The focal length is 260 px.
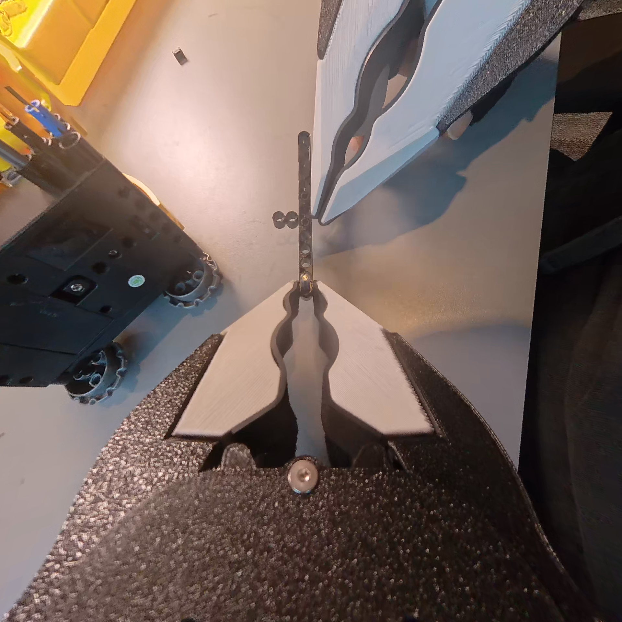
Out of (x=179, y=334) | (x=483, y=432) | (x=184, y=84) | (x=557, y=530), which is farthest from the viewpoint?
(x=184, y=84)

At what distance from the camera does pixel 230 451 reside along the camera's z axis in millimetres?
59

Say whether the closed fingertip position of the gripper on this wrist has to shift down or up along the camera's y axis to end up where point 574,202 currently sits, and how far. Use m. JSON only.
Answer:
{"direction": "up", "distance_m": 0.048}

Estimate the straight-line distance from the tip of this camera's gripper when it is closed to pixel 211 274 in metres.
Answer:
0.067

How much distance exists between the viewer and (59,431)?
0.177m

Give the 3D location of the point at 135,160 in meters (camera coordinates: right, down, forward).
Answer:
(-0.147, -0.126, 0.219)

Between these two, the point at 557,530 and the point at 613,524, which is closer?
the point at 613,524

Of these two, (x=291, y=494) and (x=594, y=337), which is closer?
(x=291, y=494)

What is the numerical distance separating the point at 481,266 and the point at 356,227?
0.256 feet

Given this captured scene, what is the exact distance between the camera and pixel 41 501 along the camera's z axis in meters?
0.168

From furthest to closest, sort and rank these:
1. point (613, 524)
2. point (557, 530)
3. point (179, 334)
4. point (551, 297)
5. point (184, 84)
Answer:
1. point (184, 84)
2. point (179, 334)
3. point (551, 297)
4. point (557, 530)
5. point (613, 524)

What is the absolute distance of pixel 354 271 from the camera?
6.55 inches

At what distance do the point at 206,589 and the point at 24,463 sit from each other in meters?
0.232

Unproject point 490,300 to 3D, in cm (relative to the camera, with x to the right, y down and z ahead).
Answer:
(10.2, -0.6, 14.8)

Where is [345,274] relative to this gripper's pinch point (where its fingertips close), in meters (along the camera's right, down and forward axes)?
(0.022, -0.009, 0.014)

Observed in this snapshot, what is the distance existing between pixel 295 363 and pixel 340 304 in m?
0.063

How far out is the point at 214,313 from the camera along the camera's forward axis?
0.177m

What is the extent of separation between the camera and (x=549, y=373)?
0.431ft

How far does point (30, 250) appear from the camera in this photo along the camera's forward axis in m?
0.093

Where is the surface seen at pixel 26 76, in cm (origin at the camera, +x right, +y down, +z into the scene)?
(-9.9, -8.1, 9.1)

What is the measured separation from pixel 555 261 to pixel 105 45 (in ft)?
1.345

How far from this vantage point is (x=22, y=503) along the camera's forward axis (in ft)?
0.556

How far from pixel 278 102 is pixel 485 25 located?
0.160 metres

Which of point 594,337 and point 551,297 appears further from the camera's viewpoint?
point 551,297

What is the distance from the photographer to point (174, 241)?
132 mm

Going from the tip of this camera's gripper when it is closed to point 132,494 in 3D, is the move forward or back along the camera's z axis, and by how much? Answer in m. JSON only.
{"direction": "back", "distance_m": 0.100}

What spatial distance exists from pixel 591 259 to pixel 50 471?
0.339 m
